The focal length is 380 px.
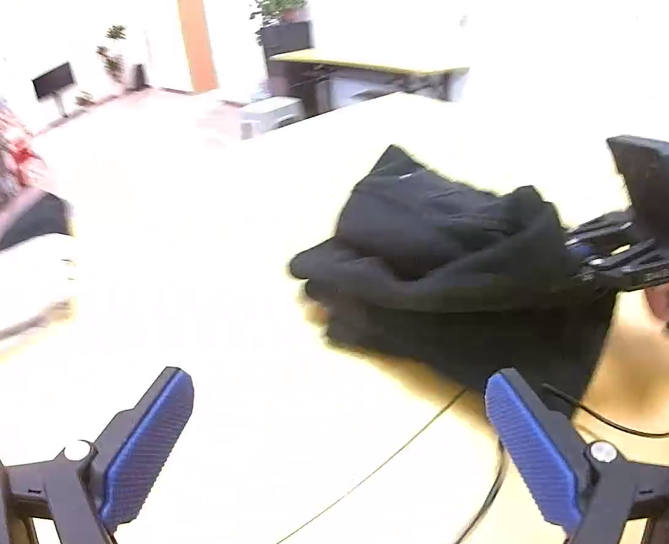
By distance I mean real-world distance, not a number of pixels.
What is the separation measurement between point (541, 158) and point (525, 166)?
79mm

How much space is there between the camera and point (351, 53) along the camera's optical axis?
2.267 metres

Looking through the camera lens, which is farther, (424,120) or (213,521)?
(424,120)

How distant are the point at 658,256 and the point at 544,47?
1742mm

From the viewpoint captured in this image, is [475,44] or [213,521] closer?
[213,521]

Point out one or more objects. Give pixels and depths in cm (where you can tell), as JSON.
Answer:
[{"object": "black fleece garment", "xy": [447, 267]}, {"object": "black cable", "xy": [666, 434]}, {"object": "yellow table", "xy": [291, 459], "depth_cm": 34.2}]

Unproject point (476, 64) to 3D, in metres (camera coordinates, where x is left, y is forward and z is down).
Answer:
(-0.769, 1.716, -1.113)

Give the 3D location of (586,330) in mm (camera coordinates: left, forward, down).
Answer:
(-274, 343, 66)

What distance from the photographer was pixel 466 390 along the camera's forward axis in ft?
1.223

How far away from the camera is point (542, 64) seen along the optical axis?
56.42 inches

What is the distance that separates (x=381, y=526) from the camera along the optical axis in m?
0.278

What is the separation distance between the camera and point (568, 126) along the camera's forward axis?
148.6 cm

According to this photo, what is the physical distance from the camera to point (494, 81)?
1693 millimetres

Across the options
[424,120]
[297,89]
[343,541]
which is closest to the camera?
[343,541]

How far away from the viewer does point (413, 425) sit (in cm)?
35.4

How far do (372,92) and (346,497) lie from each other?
7.621ft

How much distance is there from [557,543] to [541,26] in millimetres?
1954

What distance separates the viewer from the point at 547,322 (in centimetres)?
35.2
